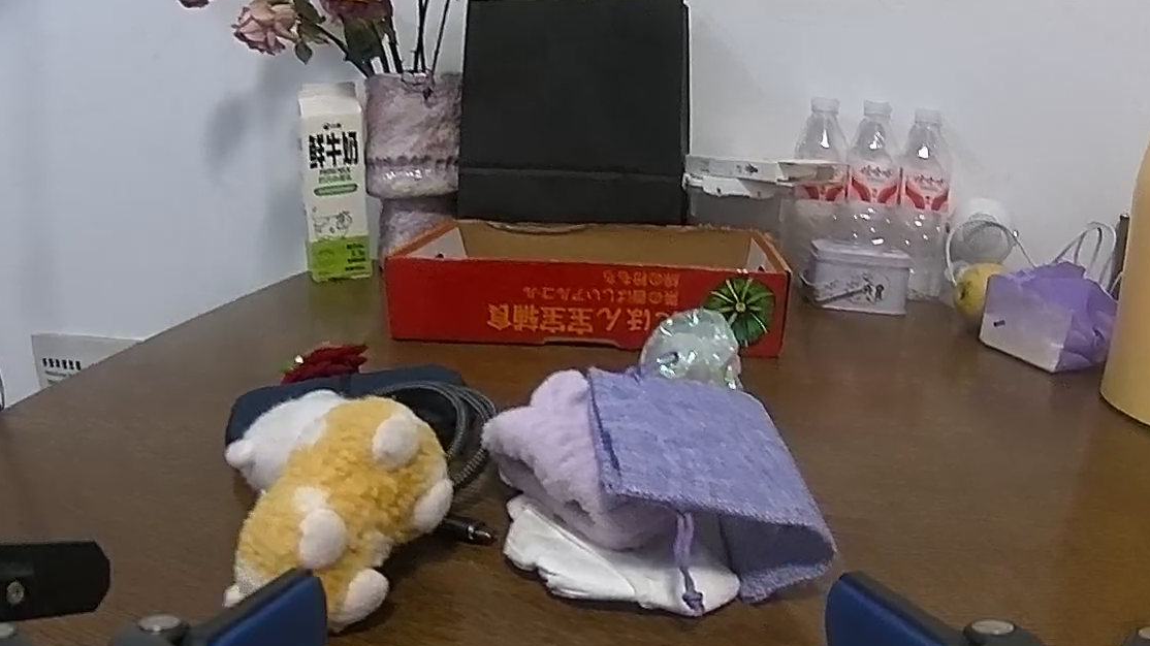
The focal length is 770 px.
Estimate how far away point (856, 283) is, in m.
0.76
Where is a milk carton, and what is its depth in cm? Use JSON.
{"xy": [332, 125], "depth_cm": 81.7}
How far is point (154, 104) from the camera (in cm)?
102.8
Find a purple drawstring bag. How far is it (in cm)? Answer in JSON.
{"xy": [689, 446], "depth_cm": 30.0}
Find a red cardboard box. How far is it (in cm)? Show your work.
Position in the image: (476, 279)
Edge pixels: (384, 275), (789, 294)
Size in the image = sqrt((789 - 384)^2 + (294 - 275)^2) = 405 px
Actual size ≈ 32.8 cm
Depth = focal length * actual size / size in the image = 770 * 32.8 / 405 = 62.4 cm
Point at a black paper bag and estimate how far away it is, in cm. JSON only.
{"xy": [574, 88], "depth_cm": 78.9}
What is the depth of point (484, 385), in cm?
54.3
